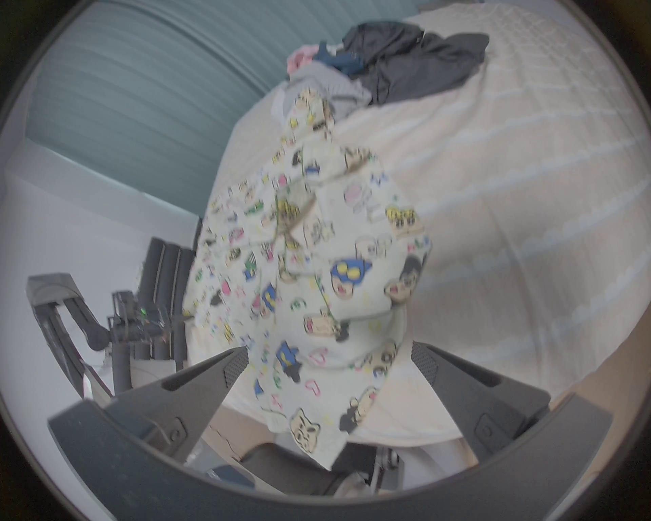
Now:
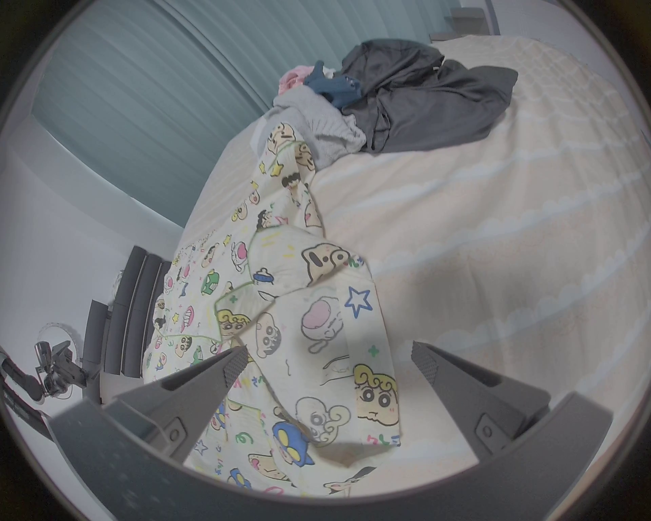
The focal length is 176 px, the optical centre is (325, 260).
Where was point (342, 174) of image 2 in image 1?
[356, 120]
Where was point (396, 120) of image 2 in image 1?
[392, 81]
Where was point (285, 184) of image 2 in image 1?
[315, 129]
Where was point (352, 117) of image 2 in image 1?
[359, 81]
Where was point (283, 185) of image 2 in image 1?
[314, 130]
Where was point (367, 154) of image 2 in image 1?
[373, 107]
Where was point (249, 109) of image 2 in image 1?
[251, 93]
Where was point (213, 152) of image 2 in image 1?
[219, 136]
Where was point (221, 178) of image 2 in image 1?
[240, 150]
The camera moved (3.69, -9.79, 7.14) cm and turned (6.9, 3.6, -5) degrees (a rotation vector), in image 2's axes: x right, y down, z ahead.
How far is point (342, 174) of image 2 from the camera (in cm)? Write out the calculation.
Match in image 1: (356, 120)
Lens distortion: too large to triangulate
Depth by eye ≈ 22.7 cm
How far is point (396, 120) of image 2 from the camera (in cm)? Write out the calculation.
Match in image 1: (392, 81)
Lens distortion: too large to triangulate
Depth by eye ≈ 19.1 cm
